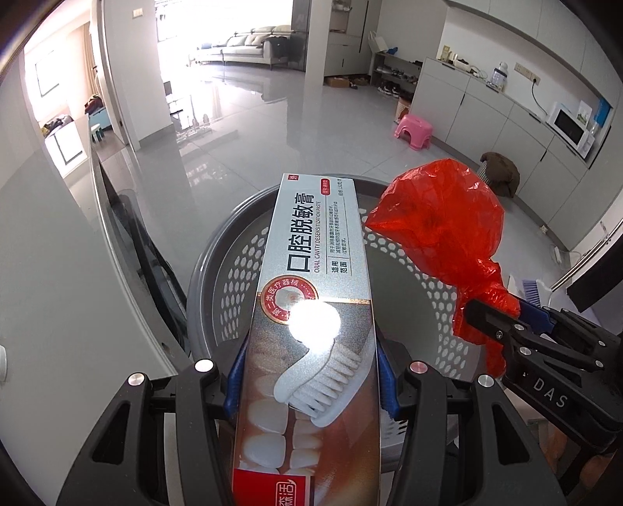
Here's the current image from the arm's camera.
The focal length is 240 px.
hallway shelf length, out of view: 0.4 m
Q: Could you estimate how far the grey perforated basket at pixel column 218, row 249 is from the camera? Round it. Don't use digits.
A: eighteen centimetres
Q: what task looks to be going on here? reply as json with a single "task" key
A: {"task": "holding a box and a red plastic bag over a grey basket, maybe to drop them in"}
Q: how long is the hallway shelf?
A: 0.4 m
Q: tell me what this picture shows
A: black grippers hold a long box with a toothbrush printed on it and a red plastic bag above a grey perforated basket, with a shiny-floored room behind.
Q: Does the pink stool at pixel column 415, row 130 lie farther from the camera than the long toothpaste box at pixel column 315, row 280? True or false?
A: true
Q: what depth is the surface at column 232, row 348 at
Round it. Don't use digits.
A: nine centimetres
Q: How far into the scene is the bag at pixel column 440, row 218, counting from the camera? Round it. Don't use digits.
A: fourteen centimetres
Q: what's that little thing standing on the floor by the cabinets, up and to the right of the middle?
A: a pink stool
